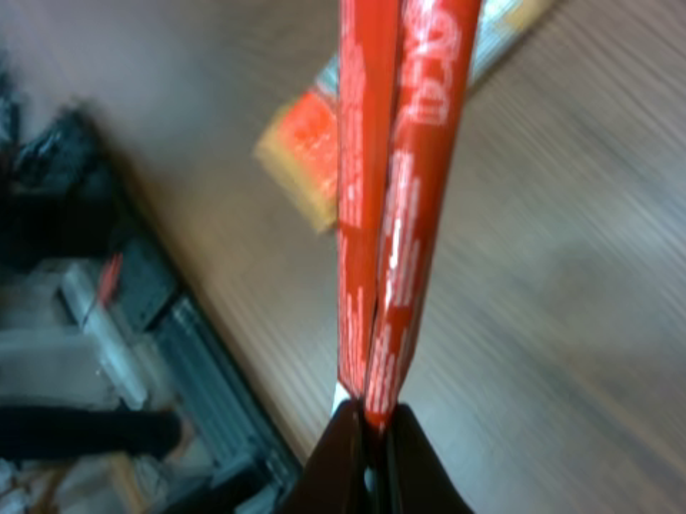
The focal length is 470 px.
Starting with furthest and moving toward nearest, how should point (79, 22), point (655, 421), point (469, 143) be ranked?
point (79, 22) > point (469, 143) > point (655, 421)

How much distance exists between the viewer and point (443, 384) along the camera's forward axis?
0.291 metres

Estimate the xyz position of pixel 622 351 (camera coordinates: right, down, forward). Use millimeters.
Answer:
(151, 51, 237)

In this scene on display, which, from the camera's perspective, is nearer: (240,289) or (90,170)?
(240,289)

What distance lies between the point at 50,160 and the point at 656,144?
51.6 cm

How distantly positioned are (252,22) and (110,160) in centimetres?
20.2

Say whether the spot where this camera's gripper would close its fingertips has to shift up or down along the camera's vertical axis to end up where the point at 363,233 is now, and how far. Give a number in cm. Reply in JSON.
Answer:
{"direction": "up", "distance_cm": 3.8}

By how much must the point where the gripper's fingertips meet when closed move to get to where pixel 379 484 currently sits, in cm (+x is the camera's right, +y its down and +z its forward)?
(-0.1, 0.5, -1.4)

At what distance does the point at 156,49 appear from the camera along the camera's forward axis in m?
0.443

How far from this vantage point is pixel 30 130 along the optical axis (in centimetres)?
55.6

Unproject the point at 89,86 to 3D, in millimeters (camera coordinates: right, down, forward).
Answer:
(-261, -177, 500)

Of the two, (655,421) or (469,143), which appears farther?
(469,143)

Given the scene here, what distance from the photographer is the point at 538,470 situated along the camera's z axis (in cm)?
25.9

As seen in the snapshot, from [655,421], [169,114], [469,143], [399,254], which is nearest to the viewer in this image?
[399,254]

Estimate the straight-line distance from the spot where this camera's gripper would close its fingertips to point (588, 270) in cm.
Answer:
20.1

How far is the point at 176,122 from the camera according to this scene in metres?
0.428

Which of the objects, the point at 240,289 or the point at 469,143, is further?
the point at 240,289

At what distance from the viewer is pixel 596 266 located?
245mm

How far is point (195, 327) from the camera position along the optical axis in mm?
395

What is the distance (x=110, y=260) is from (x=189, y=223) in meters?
0.085

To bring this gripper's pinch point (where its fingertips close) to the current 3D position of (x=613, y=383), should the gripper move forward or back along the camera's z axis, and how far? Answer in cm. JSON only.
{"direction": "forward", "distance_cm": 14.5}

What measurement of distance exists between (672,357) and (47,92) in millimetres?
634

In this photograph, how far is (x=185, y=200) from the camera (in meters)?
0.419

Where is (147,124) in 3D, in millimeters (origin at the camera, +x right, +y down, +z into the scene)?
(-181, -124, 448)

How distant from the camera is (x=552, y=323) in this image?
256 mm

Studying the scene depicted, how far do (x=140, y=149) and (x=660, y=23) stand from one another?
42.3 centimetres

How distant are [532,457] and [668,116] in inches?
8.00
